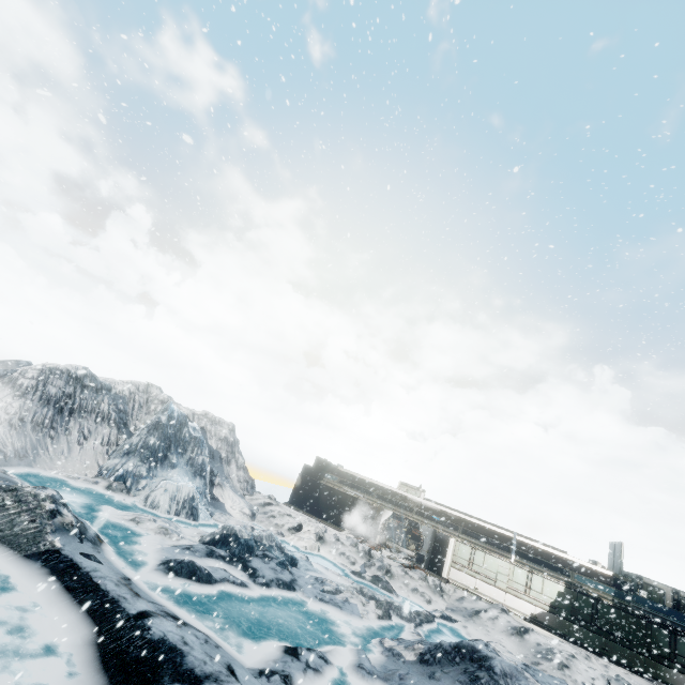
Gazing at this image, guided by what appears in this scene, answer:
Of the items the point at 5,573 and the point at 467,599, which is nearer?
the point at 5,573

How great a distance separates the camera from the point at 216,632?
31.3ft

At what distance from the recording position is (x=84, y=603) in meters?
8.07

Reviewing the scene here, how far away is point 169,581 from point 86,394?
15.6 m

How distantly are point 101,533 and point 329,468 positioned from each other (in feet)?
76.1

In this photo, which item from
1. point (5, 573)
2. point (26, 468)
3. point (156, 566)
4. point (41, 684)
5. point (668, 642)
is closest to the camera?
point (41, 684)

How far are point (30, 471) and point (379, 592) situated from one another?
18894mm

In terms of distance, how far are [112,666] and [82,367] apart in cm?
2033

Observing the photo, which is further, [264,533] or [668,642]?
[668,642]

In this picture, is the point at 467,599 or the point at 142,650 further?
the point at 467,599

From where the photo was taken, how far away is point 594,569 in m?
23.9

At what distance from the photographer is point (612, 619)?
20531 mm

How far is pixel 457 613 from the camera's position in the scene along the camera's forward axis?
1983cm

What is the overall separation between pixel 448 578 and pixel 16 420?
92.1 feet

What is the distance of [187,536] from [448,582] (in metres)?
18.8

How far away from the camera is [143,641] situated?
7.20 m

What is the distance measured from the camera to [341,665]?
10.3 metres

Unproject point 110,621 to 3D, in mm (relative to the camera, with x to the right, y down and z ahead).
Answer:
(-5204, 6261, 7691)

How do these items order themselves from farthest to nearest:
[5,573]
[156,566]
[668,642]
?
[668,642], [156,566], [5,573]

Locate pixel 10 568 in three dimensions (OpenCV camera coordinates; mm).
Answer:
(-8278, 5639, 8531)

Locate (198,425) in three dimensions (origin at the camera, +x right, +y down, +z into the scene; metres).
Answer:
(-11.73, 6.76, 27.91)

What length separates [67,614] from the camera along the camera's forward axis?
7.69 metres

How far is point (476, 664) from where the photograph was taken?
35.8ft
